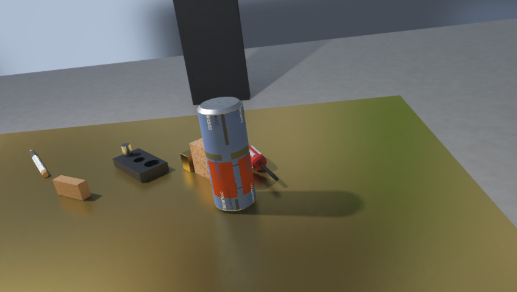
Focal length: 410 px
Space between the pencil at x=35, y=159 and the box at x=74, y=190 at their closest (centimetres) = 7.6
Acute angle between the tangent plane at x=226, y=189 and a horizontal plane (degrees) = 90
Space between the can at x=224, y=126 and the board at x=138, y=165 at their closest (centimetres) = 13.1
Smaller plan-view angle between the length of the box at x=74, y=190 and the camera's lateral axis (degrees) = 28
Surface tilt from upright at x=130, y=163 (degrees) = 89
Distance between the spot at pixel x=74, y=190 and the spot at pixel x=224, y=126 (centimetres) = 26.7
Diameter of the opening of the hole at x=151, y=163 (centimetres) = 2.4
